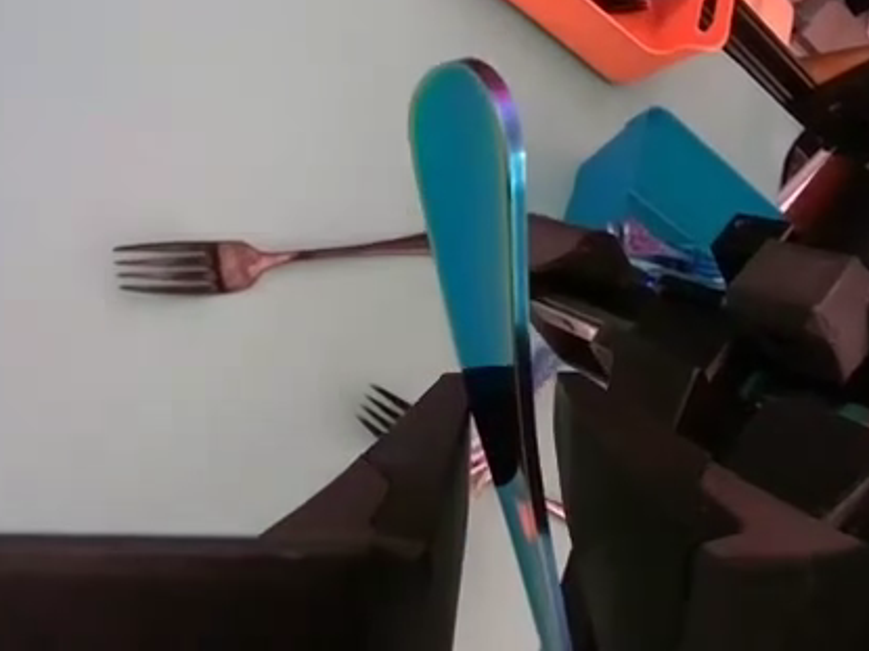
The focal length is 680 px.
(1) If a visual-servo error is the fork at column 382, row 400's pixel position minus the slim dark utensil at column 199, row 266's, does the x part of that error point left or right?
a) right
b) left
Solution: a) right
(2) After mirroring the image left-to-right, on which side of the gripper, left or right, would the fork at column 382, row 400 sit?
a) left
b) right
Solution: b) right
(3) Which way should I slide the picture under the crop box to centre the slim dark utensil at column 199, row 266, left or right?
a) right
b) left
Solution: a) right
